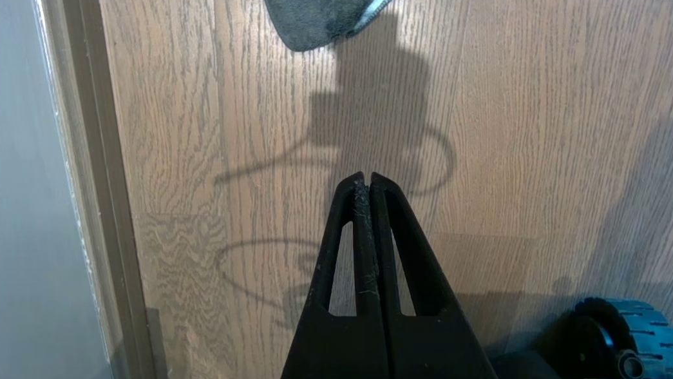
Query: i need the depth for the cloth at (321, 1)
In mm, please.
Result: Roughly 402 millimetres from the viewpoint.
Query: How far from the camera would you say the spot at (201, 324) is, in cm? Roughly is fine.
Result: Roughly 57 centimetres from the viewpoint.
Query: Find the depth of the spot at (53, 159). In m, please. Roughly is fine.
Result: 0.39 metres, roughly.
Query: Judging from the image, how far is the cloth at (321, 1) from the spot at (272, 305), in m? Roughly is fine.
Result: The distance is about 0.38 metres.
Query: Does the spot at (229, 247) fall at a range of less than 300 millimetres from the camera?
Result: No.
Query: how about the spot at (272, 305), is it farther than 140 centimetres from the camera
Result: No.
